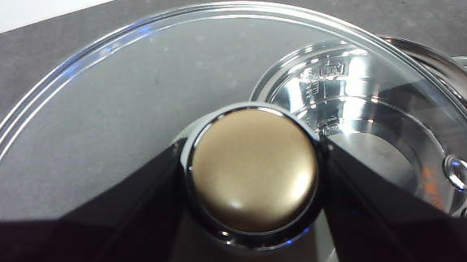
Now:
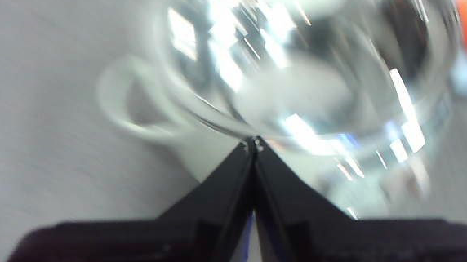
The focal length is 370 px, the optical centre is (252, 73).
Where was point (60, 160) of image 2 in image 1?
hidden
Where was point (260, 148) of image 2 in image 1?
on the gripper
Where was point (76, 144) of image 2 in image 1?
hidden
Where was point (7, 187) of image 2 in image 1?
hidden
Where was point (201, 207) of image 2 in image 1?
on the gripper
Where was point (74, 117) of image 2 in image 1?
hidden
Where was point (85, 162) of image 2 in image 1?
hidden
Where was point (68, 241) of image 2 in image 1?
on the gripper
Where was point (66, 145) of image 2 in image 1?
hidden
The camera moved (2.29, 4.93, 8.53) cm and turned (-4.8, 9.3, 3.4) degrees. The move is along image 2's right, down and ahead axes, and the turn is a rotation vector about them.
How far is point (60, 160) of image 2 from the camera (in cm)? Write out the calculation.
Match in image 1: hidden, so can't triangulate
Estimated depth ≈ 36.7 cm
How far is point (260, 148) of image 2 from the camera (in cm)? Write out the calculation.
Match in image 1: it moves with the camera, so can't triangulate
Estimated depth ≈ 11.8 cm
